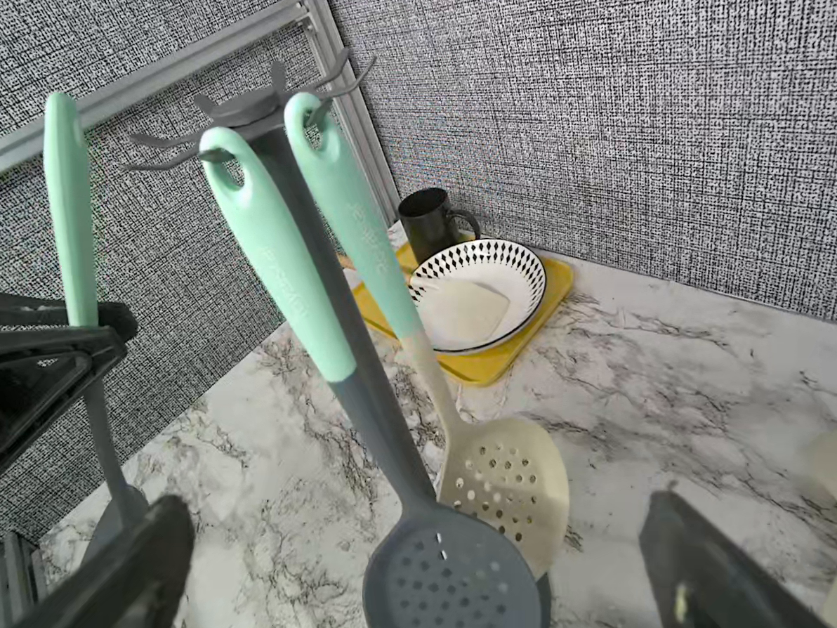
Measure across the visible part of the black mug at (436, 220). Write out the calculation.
True span ≈ 10.1 cm
Edge pixels: (423, 190), (449, 247)
Apparent span = √((449 - 423)² + (247 - 190)²) = 63 px
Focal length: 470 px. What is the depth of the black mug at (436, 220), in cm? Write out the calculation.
Distance from the camera = focal length · true span / apparent span = 470 · 10.1 / 63 = 75.3 cm
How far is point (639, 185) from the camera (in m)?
0.576
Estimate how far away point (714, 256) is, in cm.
55.5
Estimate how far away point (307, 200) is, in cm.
17.5
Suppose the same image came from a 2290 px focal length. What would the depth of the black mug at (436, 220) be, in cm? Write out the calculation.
Distance from the camera = focal length · true span / apparent span = 2290 · 10.1 / 63 = 367.1 cm
